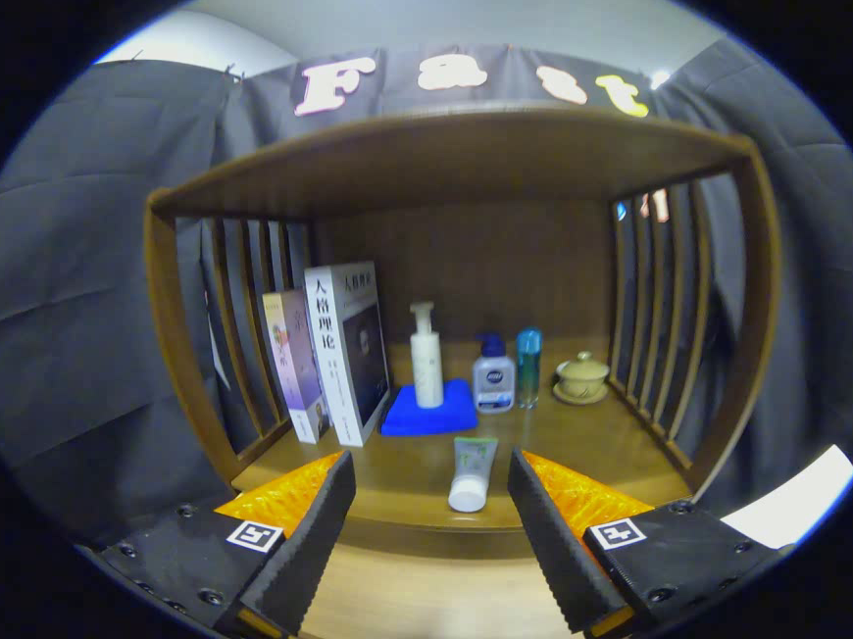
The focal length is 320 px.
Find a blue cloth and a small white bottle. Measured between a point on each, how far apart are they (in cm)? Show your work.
Blue cloth: at (409, 418), depth ≈ 44.0 cm
Small white bottle: at (491, 368), depth ≈ 44.1 cm
Offset across the image ≈ 14.3 cm
Depth offset = 44.1 - 44.0 = 0.1 cm
Distance = √(offset across the image² + depth offset²) = √(14.3² + 0.1²) = 14.3 cm
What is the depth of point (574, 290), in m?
0.466
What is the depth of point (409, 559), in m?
0.254
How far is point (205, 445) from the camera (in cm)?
28.1
